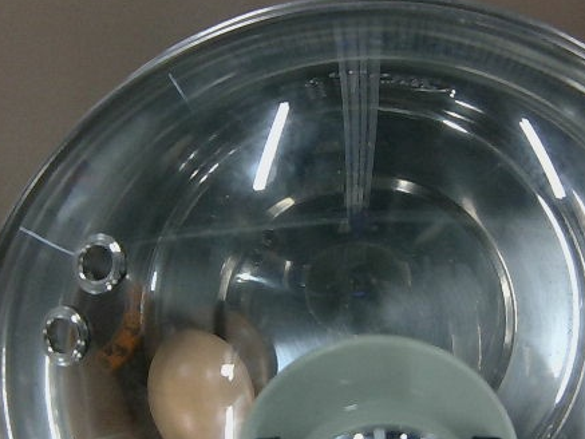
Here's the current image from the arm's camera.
> Looking from the camera, how much further away is the surface at (186, 209) than the surface at (375, 2) in millimeters? Leave out the unit.
70
> Looking from the camera, how much further away is the surface at (513, 340) than the surface at (451, 368) in millimeters? Leave out the unit.
120
> Looking from the camera, how much further away is the surface at (35, 188) than the surface at (363, 376) in millimeters? Leave out the unit.
36
> Guess how far the surface at (30, 105) is from the lens. [millimeters] Leave out the unit.
322
> Now find how far the surface at (35, 188) is from the surface at (451, 368). [millimeters] Leave out the unit.
127
